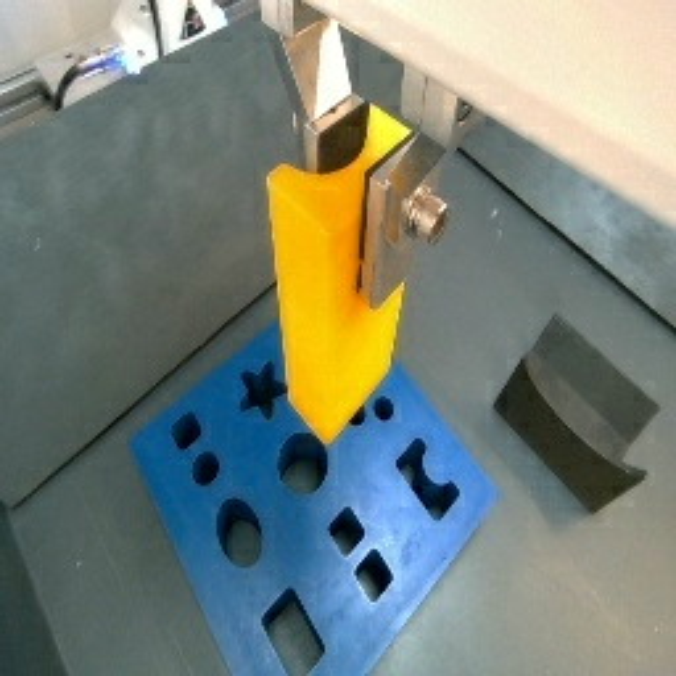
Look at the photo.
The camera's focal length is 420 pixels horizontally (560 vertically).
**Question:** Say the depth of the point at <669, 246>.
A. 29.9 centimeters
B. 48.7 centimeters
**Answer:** B.

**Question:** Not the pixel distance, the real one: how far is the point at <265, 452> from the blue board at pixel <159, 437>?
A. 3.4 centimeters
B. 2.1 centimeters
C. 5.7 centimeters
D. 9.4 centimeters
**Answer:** D.

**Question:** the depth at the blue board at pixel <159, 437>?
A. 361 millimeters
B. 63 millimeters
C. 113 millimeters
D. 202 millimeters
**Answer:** A.

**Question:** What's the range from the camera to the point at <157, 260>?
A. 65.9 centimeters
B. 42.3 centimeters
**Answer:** B.

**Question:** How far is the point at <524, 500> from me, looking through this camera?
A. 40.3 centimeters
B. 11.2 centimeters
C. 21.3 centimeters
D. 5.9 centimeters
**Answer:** A.

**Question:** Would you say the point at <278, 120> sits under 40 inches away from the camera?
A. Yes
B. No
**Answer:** A.

